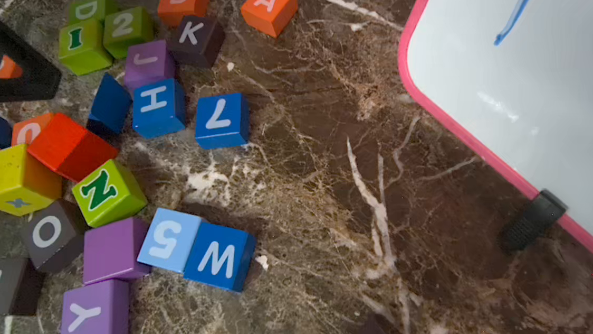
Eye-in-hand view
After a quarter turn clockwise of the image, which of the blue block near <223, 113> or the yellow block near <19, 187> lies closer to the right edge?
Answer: The blue block.
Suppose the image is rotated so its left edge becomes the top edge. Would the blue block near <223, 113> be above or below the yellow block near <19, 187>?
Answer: Below.
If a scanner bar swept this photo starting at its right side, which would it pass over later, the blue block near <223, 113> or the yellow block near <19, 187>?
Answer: The yellow block.
